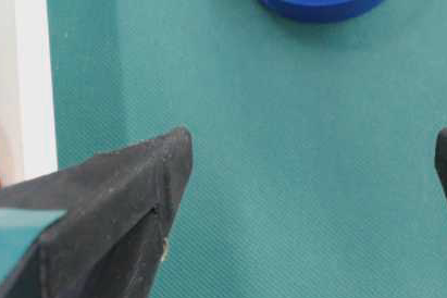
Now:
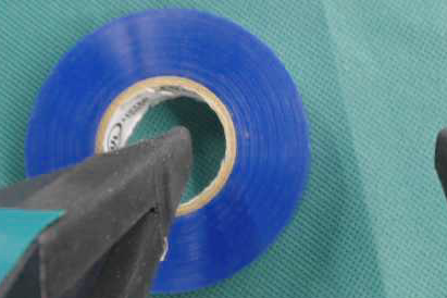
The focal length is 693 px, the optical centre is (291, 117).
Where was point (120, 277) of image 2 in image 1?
on the gripper
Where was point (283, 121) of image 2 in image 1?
out of view
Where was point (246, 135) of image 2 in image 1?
out of view
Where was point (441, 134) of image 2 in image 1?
on the gripper
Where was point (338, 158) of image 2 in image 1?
out of view
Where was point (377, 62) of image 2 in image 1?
out of view
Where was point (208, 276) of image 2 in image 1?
out of view
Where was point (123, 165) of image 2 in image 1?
on the gripper
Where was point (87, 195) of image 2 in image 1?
on the gripper
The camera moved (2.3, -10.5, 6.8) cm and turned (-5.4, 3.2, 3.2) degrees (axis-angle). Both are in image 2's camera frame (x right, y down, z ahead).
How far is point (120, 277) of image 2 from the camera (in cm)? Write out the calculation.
In image 1: it moves with the camera, so can't triangulate
Depth by eye ≈ 13.4 cm
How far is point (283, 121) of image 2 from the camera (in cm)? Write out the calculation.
In image 1: out of view, so can't triangulate
Depth by eye ≈ 17.3 cm
